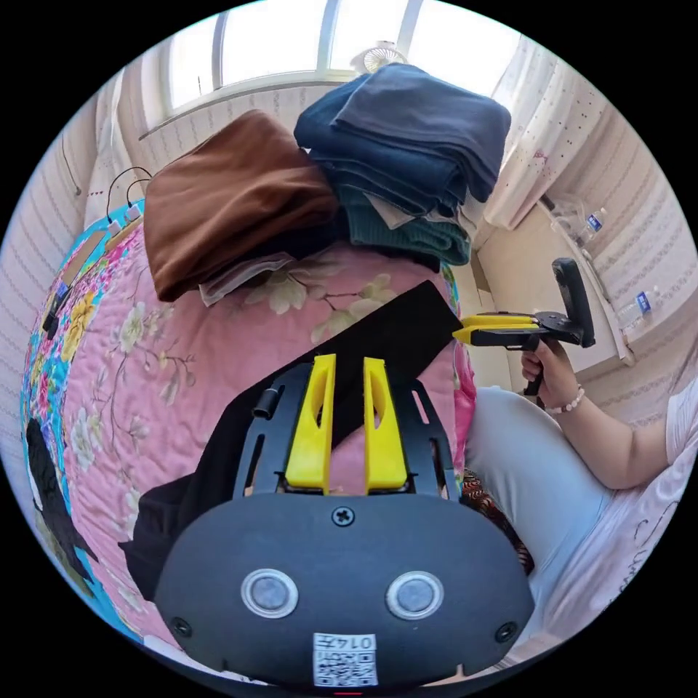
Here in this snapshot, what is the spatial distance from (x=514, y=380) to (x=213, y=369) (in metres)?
1.459

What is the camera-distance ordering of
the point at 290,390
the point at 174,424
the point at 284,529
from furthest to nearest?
the point at 174,424 > the point at 290,390 > the point at 284,529

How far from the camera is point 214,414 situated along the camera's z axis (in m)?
0.235

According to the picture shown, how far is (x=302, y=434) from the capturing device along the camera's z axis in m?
0.074

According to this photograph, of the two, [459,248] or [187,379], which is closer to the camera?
[187,379]

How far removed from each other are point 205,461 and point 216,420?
0.191 feet

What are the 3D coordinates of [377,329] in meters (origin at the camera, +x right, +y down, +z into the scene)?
(0.039, -0.038, 0.302)

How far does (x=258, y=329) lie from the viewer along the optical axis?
28.5 centimetres

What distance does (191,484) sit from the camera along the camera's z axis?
0.612ft

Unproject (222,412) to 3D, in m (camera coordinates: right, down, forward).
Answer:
(-0.174, 0.077, 0.238)

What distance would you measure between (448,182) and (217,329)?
1.303 ft

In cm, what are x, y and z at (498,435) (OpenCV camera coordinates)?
(24.2, 13.3, 27.0)

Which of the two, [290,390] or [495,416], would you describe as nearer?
[290,390]

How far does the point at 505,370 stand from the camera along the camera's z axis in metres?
1.083

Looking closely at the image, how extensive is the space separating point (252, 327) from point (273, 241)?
13.1cm

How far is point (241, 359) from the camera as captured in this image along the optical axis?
0.267 metres

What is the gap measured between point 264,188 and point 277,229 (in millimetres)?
57

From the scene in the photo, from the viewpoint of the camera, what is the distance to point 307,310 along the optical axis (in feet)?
0.996

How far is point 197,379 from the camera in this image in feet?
0.821

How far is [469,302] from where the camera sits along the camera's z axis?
115.2 centimetres

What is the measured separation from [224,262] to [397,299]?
26.3 cm

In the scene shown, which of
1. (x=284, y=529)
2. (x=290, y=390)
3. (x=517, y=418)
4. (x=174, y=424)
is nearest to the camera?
(x=284, y=529)

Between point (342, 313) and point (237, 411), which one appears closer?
point (237, 411)
